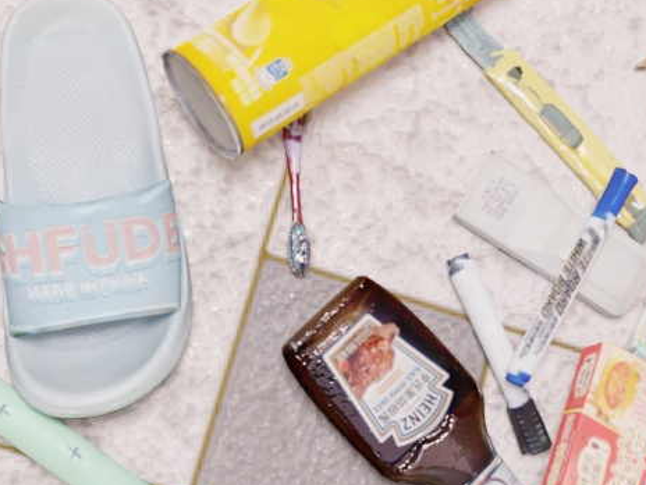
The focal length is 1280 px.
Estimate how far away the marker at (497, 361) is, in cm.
78.0
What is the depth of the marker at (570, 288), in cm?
76.9
